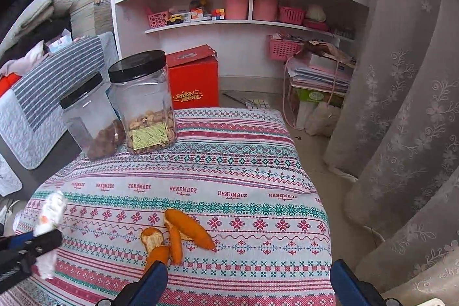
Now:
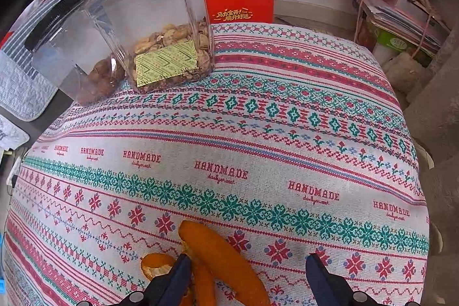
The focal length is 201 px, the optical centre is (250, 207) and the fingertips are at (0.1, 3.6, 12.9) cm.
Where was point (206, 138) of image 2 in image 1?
[175, 174]
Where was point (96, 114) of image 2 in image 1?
[105, 165]
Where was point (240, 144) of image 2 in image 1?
[191, 175]
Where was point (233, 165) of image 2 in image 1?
[189, 186]
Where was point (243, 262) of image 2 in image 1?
[197, 226]
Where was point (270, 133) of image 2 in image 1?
[206, 169]
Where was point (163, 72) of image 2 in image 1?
[149, 142]
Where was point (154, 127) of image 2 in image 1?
[147, 171]
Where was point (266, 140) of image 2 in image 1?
[204, 172]
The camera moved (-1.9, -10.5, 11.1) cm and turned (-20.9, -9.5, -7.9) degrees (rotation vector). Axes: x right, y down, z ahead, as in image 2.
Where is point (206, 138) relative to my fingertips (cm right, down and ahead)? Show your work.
Match in image 1: (175, 174)
Lens distortion: small
Corrected for the turn = (175, 174) rotated by (20.9, 9.5, 7.9) degrees = (214, 85)
Disparity in y = 85 - 138 = -53 px
Pixels from centre = 85 - 207 = -122 px
Depth = (focal length × move down - pixels from centre × move ahead) / disparity = (201 × (-10.5) - (-122) × 11.1) / (-53) = (-2110.5 - (-1354.2)) / (-53) = -756.3 / (-53) = 14.3 cm
Right of the camera ≈ -3.3 cm
Down from the camera ≈ -5.2 cm
Offset = (right, down, depth) - fingertips = (-3.3, -5.2, 14.3) - (0.1, 3.6, 12.9) = (-3.4, -8.8, 1.4) cm
Between the fingers? no
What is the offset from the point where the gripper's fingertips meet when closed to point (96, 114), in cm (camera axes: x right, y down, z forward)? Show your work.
Match in image 1: (105, 165)
Lens distortion: significant, but it mostly cancels in the depth
Corrected for the turn = (105, 165) rotated by (20.9, 9.5, 7.9) degrees = (144, 68)
Disparity in x = 144 - 96 = 48 px
Pixels from centre = 144 - 250 = -106 px
Depth = (focal length × move right - pixels from centre × move ahead) / disparity = (201 × (-1.9) - (-106) × 11.1) / 48 = (-381.9 - (-1176.6)) / 48 = 794.7 / 48 = 16.6 cm
Right of the camera ≈ -18.2 cm
Down from the camera ≈ -11.0 cm
Offset = (right, down, depth) - fingertips = (-18.2, -11.0, 16.6) - (0.1, 3.6, 12.9) = (-18.3, -14.6, 3.7) cm
Between the fingers? no
